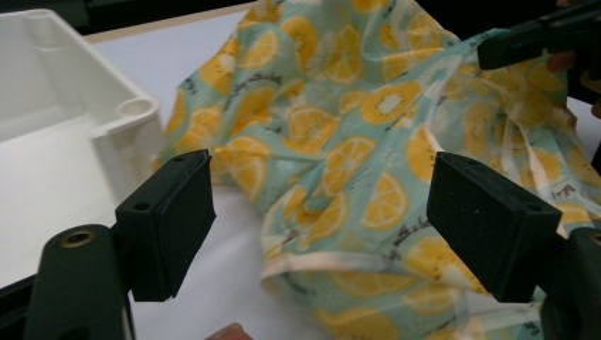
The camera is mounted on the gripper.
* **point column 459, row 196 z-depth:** 8.7cm
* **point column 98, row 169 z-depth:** 22.5cm
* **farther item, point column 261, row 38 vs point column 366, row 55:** Point column 366, row 55
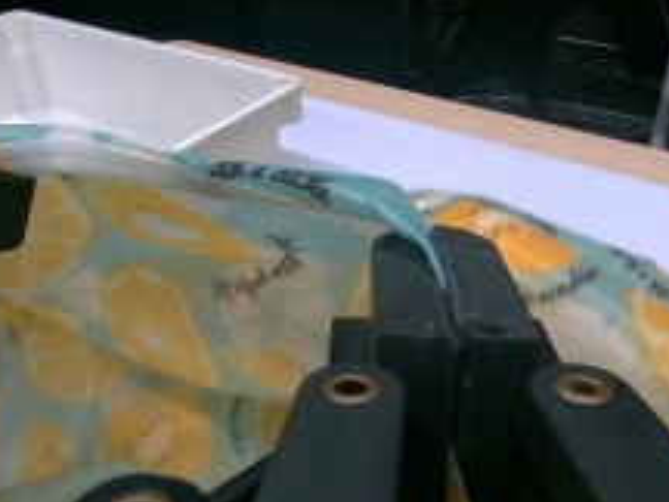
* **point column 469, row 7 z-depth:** 208.3cm
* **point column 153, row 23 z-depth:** 169.0cm
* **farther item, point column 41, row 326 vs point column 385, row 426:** Point column 41, row 326
